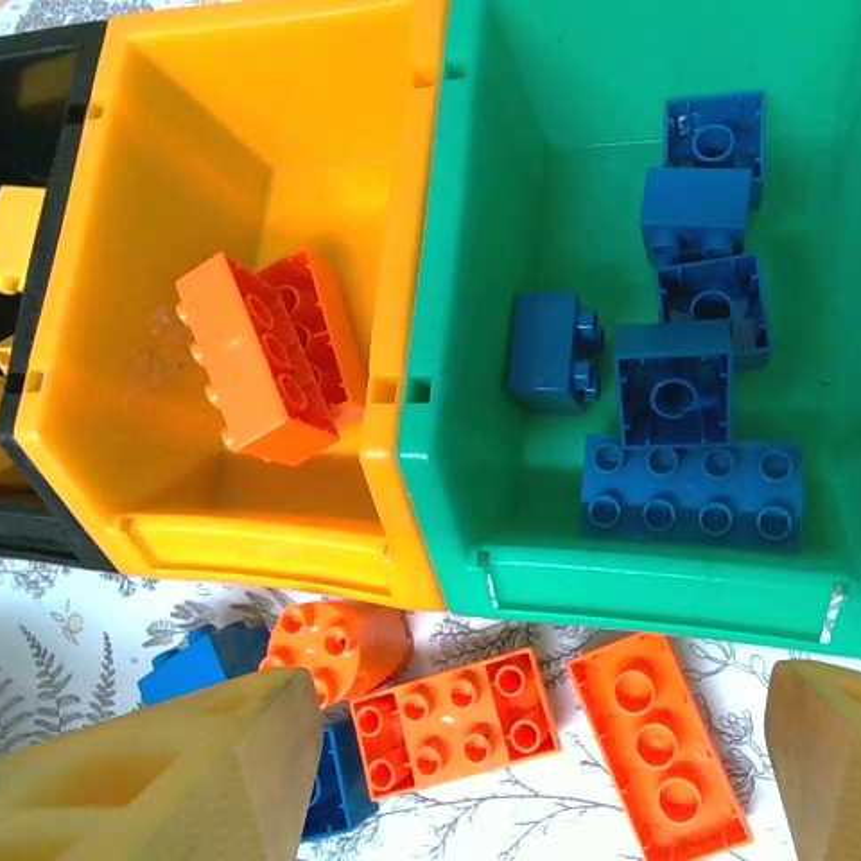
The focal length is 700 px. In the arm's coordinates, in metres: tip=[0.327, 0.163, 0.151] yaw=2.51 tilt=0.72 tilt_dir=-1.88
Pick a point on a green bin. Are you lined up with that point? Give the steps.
Green bin: at (530, 182)
Going straight down, the gripper lands at: (649, 641)
Gap right in the image ~ -0.030 m
Gap up in the image ~ 0.148 m
Image right, in the arm's axes = (cos(yaw), sin(yaw)) = (cos(2.51), sin(2.51)) = (-0.807, 0.590)
Image up, in the arm's axes = (-sin(yaw), cos(yaw)) = (-0.590, -0.807)
Move = gap right * image right + gap up * image up = -0.030 * (-0.807, 0.590) + 0.148 * (-0.590, -0.807) = (-0.063, -0.137) m
New position = tip + move = (0.327, 0.163) + (-0.063, -0.137) = (0.264, 0.026) m
Length of the move = sqrt((-0.063)**2 + (-0.137)**2) = 0.151 m
Lined up (within 0.02 m)? 0.151 >= 0.02, so no
